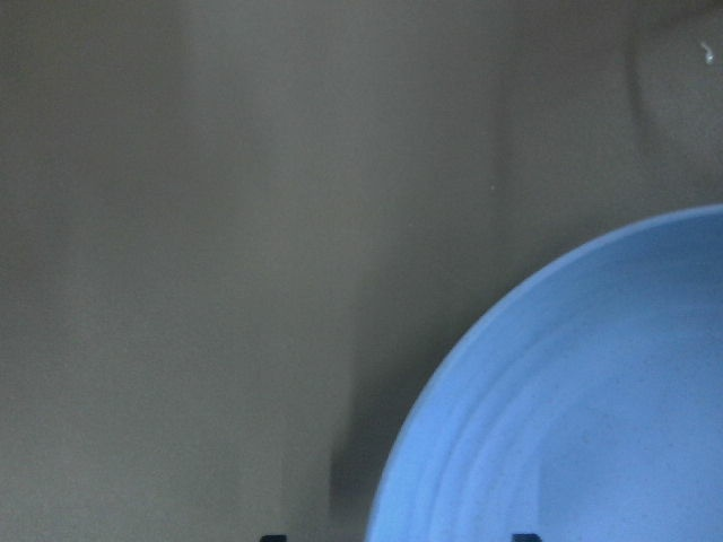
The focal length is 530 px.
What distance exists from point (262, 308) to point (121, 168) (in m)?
0.07

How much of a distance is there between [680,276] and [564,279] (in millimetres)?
42

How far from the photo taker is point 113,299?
0.17 m

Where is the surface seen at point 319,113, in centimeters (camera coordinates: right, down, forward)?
(-1.4, -5.4, 17.6)

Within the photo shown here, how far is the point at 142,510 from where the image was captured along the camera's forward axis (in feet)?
0.56

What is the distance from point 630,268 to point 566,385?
0.04m

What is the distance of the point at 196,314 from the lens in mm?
173

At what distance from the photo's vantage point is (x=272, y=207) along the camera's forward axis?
17.4 centimetres

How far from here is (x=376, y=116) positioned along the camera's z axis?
0.577ft

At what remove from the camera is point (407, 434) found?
15.1cm

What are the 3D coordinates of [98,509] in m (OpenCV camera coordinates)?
(-0.085, 0.076, 0.169)

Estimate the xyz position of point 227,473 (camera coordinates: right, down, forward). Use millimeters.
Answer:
(-43, 65, 170)

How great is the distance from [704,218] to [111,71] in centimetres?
19.2

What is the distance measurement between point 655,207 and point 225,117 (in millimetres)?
147

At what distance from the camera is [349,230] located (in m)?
0.17

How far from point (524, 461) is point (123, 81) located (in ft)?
0.60

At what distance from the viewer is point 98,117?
17.6 centimetres

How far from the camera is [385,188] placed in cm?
17.5
